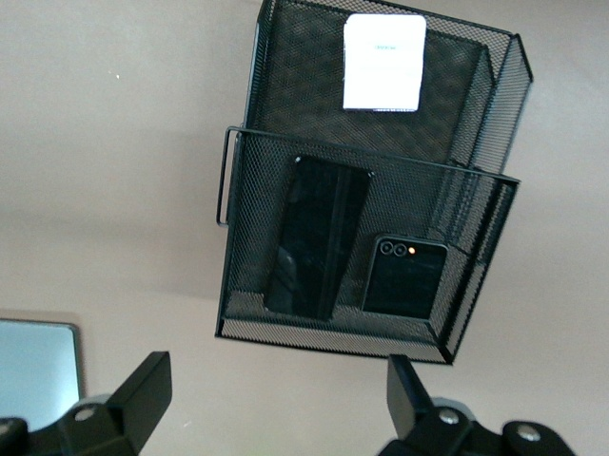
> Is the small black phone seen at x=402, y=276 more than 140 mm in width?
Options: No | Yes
No
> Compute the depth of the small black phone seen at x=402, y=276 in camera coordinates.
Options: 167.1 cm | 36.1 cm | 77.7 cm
36.1 cm
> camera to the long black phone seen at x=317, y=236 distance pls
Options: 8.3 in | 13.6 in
13.6 in
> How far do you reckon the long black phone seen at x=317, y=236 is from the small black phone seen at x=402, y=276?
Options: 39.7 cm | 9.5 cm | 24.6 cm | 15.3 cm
9.5 cm
